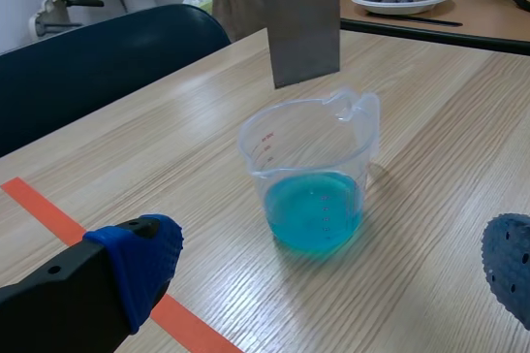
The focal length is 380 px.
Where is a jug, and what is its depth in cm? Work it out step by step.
Location: (306, 149)
Endpoints: (303, 100), (337, 245)
Size in pixels = sqrt((337 - 303)^2 + (245 - 100)^2) = 149 px
True size: about 11.4 cm
Distance = focal length * true size / size in pixels = 380 * 11.4 / 149 = 29.1 cm
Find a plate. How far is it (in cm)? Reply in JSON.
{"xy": [380, 8], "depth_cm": 65.3}
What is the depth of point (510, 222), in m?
0.096
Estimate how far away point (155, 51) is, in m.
0.598
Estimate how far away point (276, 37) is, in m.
0.203
